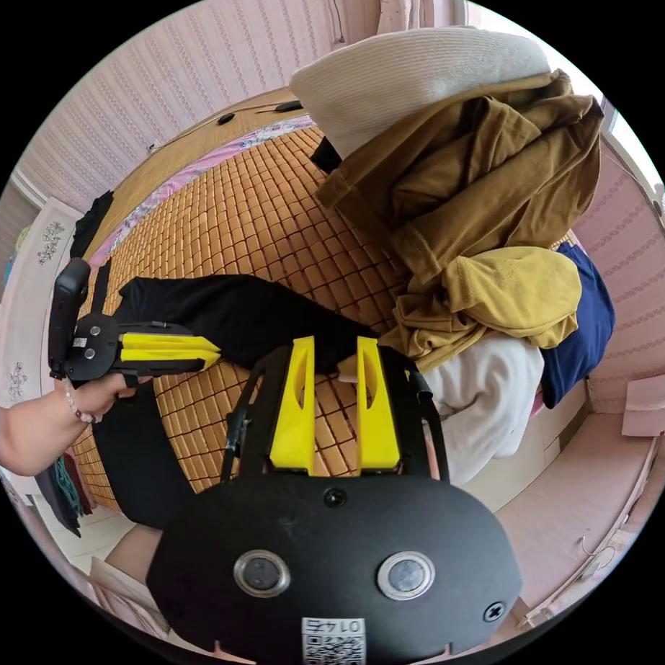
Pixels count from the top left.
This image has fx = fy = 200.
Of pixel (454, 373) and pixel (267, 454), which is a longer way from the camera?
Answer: Pixel (454, 373)
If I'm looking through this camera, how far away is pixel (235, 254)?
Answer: 34.1 cm
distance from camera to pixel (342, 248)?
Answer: 31.4 cm
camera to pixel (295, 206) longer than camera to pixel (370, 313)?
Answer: Yes
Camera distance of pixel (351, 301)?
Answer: 29.2 cm
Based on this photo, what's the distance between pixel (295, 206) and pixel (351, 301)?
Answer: 23.3 cm
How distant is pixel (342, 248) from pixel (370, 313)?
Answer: 12.0 cm
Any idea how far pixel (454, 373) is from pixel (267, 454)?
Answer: 18.7 cm
